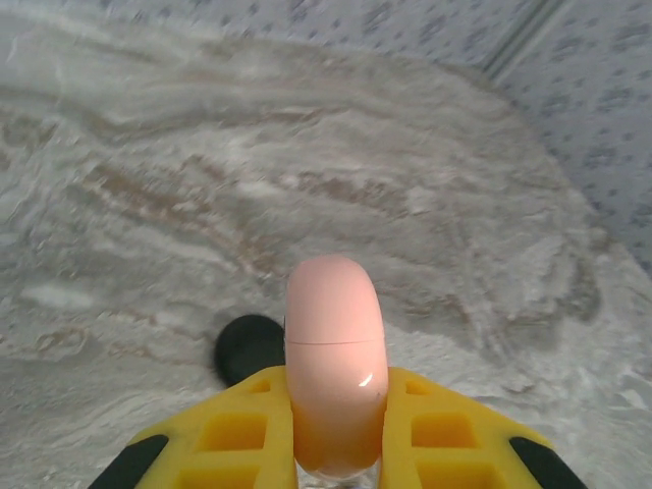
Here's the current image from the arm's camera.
Question: If I tell someone to run a cable straight from the camera to one object, which needs less cable, the lid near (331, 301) or the black disc? Answer in JSON.
Answer: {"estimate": "the lid"}

Question: If the black disc and the lid were slid sideways until both sat on one line of sight from the camera, which would be hidden behind the other, the black disc or the lid? Answer in JSON.
Answer: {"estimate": "the black disc"}

